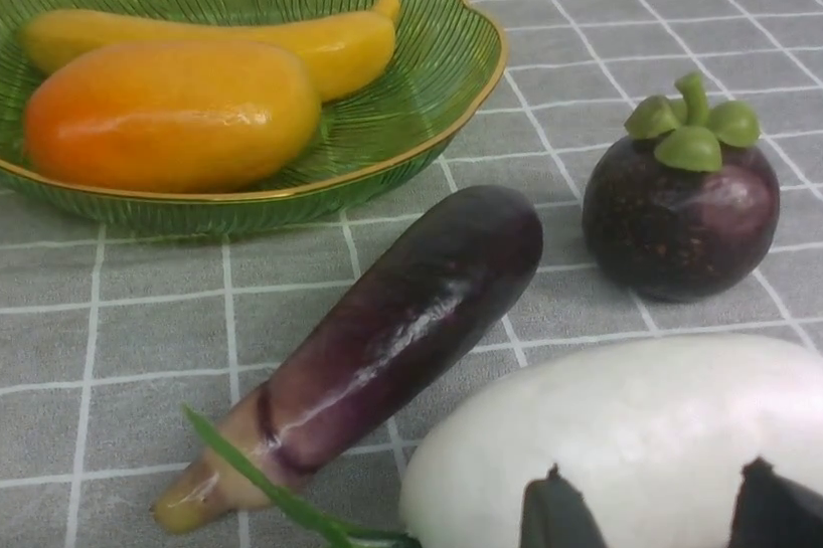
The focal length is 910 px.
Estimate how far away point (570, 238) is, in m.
0.35
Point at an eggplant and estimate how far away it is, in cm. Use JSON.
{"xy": [413, 316], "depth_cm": 27.6}
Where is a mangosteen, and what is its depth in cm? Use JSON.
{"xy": [680, 210], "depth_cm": 29.6}
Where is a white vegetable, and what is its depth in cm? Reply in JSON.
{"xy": [649, 413], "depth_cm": 21.7}
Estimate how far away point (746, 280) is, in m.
0.33
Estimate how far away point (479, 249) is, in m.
0.29
